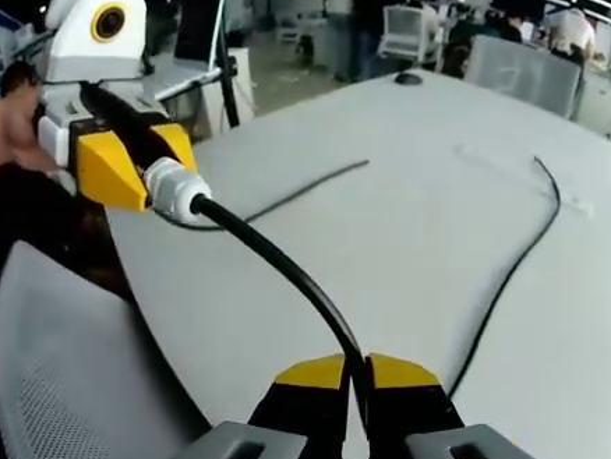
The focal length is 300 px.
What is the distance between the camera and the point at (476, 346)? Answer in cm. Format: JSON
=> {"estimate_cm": 24.3}
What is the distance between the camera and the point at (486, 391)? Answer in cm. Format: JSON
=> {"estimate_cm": 20.7}
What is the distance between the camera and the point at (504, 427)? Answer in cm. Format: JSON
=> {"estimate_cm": 17.5}
